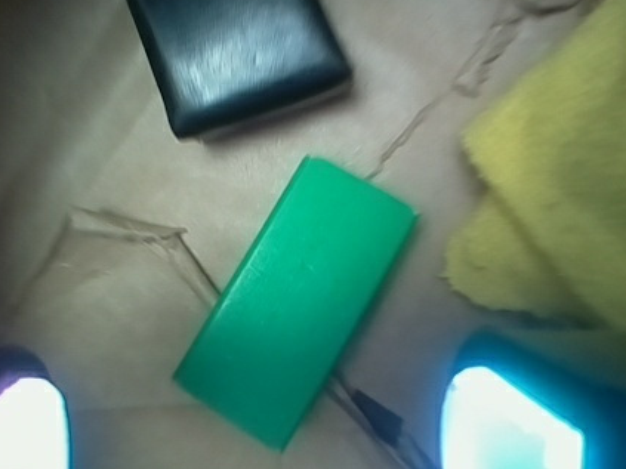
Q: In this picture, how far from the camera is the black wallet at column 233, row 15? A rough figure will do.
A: 11 cm.
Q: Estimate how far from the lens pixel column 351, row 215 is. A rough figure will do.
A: 11 cm.
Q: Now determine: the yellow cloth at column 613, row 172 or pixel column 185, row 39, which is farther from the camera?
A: Pixel column 185, row 39.
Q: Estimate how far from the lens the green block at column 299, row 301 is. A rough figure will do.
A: 11 cm.
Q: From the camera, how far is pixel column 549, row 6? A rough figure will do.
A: 12 cm.
